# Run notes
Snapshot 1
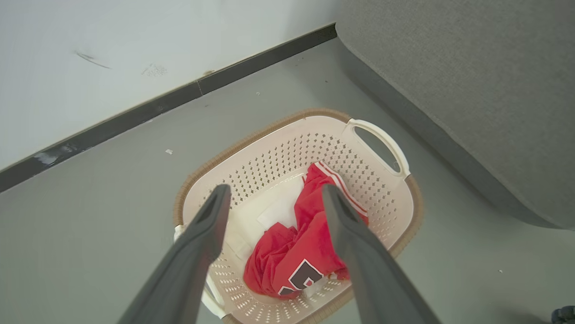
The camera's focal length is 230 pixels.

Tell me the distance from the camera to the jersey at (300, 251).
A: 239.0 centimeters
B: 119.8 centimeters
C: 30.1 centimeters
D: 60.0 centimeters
C
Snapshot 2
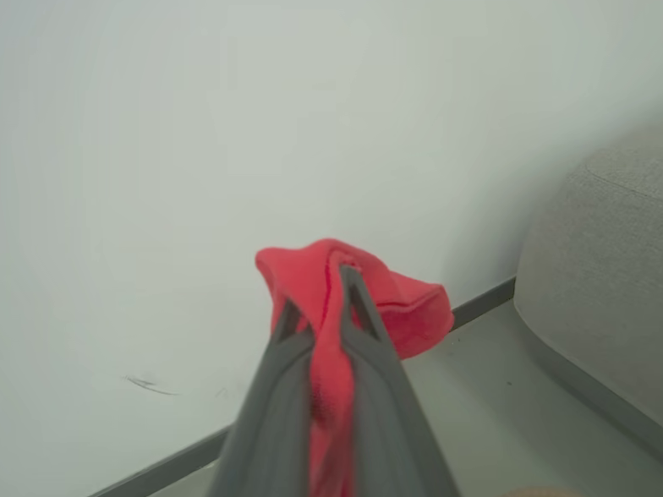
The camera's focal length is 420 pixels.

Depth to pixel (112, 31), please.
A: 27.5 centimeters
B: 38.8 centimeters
A
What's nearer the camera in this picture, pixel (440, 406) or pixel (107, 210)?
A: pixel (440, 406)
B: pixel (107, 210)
B
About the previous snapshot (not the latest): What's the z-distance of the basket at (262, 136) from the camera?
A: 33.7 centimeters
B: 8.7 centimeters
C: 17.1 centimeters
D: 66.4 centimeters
A
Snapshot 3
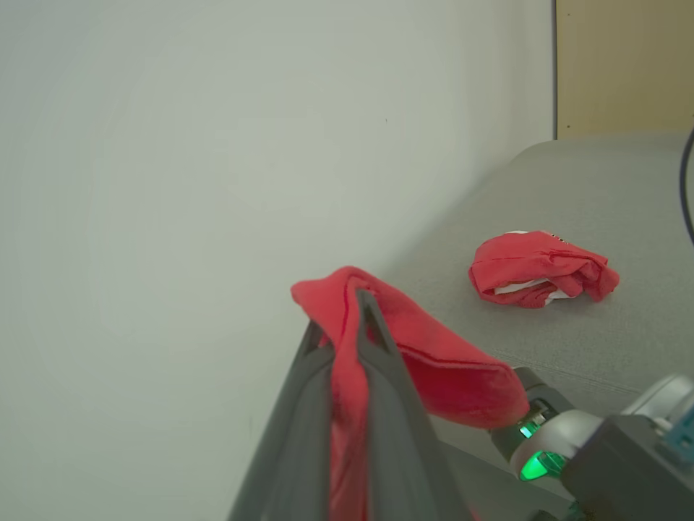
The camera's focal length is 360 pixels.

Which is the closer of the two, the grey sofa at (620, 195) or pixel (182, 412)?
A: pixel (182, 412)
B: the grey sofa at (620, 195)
A
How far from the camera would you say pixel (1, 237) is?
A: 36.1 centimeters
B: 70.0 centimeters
A
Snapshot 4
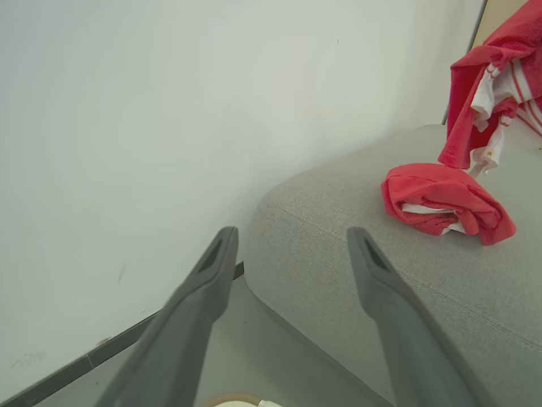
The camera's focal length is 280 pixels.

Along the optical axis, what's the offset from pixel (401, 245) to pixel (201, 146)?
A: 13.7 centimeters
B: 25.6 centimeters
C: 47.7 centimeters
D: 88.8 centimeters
A
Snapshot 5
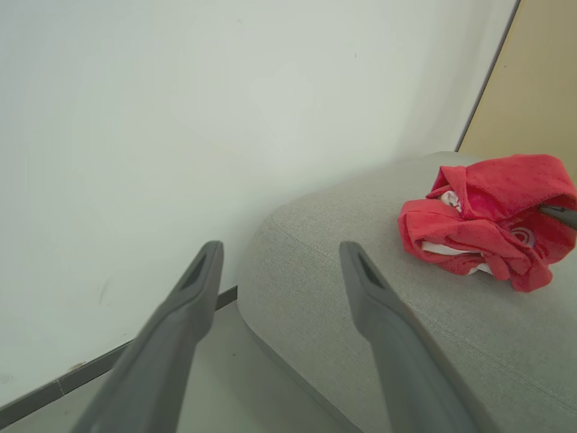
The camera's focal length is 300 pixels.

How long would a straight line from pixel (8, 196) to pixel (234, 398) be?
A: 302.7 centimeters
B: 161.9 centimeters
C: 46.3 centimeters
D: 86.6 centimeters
C
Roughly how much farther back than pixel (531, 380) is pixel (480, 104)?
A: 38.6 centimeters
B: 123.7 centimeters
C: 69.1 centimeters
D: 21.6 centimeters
B
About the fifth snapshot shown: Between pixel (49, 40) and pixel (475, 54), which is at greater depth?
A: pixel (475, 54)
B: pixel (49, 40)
A
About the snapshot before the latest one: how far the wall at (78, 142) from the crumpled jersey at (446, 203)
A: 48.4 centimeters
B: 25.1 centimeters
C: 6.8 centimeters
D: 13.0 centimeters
A
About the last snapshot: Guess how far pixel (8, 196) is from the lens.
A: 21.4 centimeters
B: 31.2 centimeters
B
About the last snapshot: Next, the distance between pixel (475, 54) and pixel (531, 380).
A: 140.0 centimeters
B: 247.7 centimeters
A
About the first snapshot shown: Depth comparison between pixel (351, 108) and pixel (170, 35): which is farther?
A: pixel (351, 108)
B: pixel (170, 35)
A
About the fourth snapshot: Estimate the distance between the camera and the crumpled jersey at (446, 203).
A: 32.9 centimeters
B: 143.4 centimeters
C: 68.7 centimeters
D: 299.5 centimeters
A
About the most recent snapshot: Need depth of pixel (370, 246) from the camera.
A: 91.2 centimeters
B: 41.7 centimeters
B
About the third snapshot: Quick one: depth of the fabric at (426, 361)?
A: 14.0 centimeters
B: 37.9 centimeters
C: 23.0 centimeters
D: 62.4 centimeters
A
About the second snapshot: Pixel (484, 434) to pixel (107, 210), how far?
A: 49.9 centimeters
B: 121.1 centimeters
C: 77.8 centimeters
A
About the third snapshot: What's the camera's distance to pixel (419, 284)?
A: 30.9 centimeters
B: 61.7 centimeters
B
